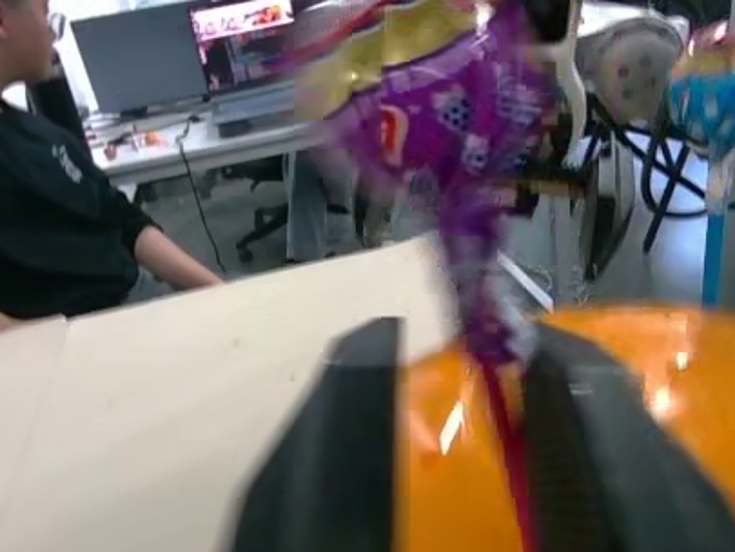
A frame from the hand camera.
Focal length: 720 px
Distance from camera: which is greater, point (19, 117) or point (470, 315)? point (19, 117)
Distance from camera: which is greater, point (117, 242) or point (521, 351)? point (117, 242)
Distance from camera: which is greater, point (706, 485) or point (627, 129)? point (627, 129)
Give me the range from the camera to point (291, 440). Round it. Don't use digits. seven centimetres
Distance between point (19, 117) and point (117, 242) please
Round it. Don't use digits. twenty-four centimetres
